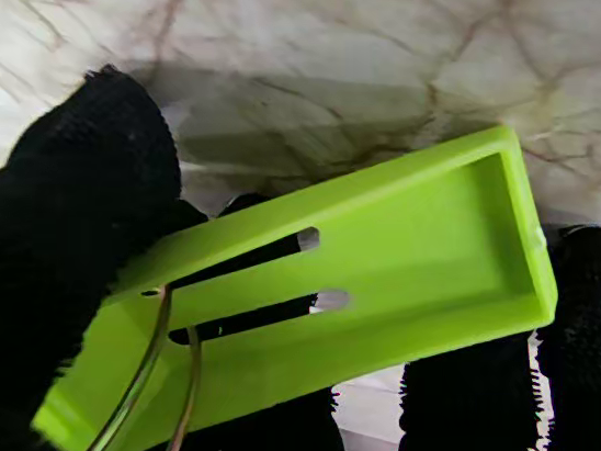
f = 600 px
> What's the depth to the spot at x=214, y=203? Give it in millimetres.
The spot at x=214, y=203 sits about 119 millimetres away.
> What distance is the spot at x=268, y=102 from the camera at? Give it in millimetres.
Approximately 84 millimetres.
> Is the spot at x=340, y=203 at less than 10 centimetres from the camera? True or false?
true
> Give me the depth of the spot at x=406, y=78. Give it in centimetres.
It's about 7.0 centimetres away.
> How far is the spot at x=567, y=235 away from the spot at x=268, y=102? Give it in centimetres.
roughly 5.2 centimetres
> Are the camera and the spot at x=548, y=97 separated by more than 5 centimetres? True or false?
true
